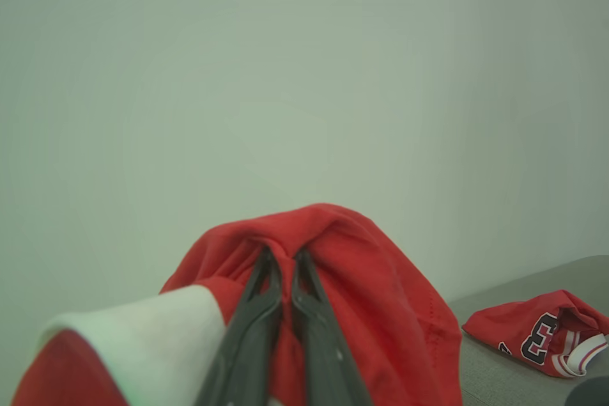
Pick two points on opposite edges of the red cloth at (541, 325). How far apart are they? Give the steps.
True size ≈ 12.8 cm
Edges: (523, 362), (560, 290)
Size in pixels = √((560 - 523)² + (362 - 290)²) = 81 px
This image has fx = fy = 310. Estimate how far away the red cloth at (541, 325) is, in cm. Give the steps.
Depth = focal length · true size / size in pixels = 310 · 12.8 / 81 = 49.0 cm
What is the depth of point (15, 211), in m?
0.445
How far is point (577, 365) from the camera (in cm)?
43.8
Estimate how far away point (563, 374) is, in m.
0.447
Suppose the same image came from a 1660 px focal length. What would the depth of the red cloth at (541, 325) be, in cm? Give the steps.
Depth = focal length · true size / size in pixels = 1660 · 12.8 / 81 = 262.3 cm
